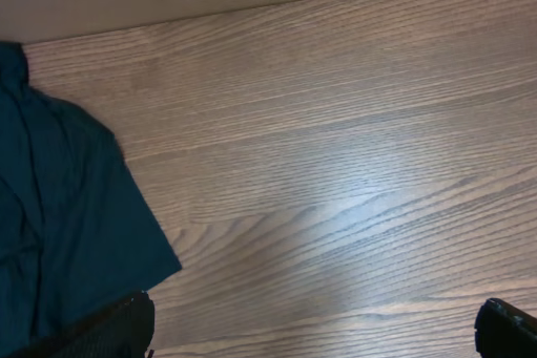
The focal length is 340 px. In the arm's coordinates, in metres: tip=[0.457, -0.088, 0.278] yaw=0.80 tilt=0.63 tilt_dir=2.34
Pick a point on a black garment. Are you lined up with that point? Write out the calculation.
Black garment: pixel (77, 251)
Spot straight below the gripper: (310, 264)
Error right in the picture: about -0.252 m
Error up in the picture: about 0.011 m
Picture right, in the arm's axes = (cos(yaw), sin(yaw)) = (cos(0.80), sin(0.80)) = (0.697, 0.717)
Picture up, in the arm's axes = (-sin(yaw), cos(yaw)) = (-0.717, 0.697)
Move = error right * picture right + error up * picture up = -0.252 * (0.697, 0.717) + 0.011 * (-0.717, 0.697) = (-0.184, -0.173) m
Goal = tip + move = (0.457, -0.088) + (-0.184, -0.173) = (0.273, -0.261) m
Distance to move = sqrt((-0.184)^2 + (-0.173)^2) = 0.253 m
Lined up (within 0.02 m)? 0.253 >= 0.02, so no
